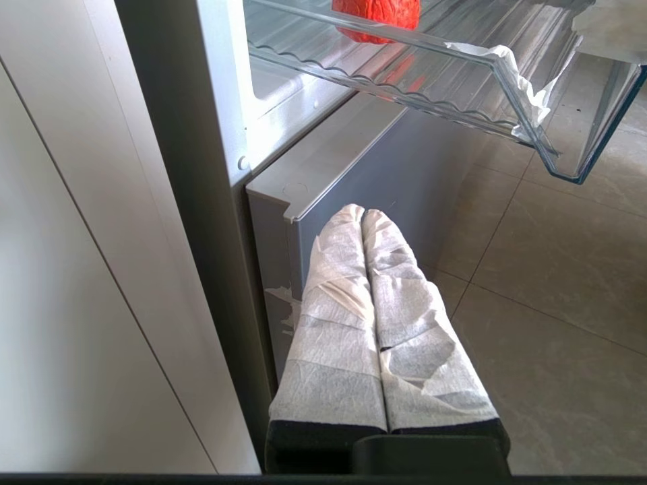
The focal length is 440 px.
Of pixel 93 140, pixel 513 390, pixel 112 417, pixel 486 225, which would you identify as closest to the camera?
pixel 93 140

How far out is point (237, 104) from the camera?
305mm

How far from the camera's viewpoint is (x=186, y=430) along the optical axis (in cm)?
45.2

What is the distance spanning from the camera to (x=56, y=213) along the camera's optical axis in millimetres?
238

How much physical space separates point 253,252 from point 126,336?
12.0 cm

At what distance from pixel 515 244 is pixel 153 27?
4.356ft

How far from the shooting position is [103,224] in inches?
10.55

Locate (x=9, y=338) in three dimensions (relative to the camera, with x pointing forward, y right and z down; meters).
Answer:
(0.243, -0.174, 0.053)

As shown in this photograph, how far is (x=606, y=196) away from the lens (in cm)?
151.8

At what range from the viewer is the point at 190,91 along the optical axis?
0.925 feet

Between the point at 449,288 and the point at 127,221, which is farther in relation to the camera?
the point at 449,288

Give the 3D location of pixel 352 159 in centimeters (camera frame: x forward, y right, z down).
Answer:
(37.1, 2.4, -7.0)

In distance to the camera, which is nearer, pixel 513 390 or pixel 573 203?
pixel 513 390

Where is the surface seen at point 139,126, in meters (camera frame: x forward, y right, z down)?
(0.264, -0.110, -0.069)

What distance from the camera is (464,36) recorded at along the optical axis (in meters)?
0.437

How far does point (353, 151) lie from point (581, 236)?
4.203 feet

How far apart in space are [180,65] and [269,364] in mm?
336

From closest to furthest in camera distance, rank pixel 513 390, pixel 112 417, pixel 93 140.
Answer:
pixel 93 140
pixel 112 417
pixel 513 390

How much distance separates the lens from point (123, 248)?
28.9 centimetres

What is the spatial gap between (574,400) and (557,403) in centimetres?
4.4

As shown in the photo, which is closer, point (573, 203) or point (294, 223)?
point (294, 223)

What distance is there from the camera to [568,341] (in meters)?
1.133

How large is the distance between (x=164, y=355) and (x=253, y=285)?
0.095 metres
